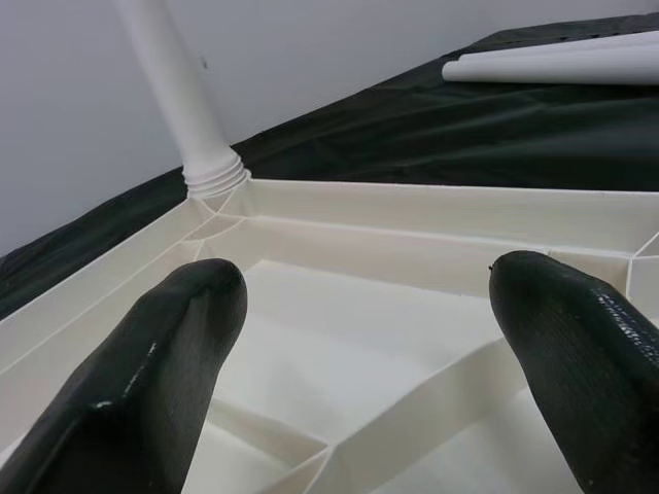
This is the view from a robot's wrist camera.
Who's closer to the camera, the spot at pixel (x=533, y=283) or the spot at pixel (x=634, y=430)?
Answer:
That would be the spot at pixel (x=634, y=430).
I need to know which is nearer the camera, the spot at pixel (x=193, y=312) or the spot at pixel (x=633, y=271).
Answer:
The spot at pixel (x=193, y=312) is in front.
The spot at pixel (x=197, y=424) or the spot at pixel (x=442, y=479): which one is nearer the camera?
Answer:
Closer: the spot at pixel (x=197, y=424)
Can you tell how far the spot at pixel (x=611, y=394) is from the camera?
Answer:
About 6.2 centimeters.
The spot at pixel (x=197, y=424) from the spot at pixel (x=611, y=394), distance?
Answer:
Straight line: 6.9 centimeters.
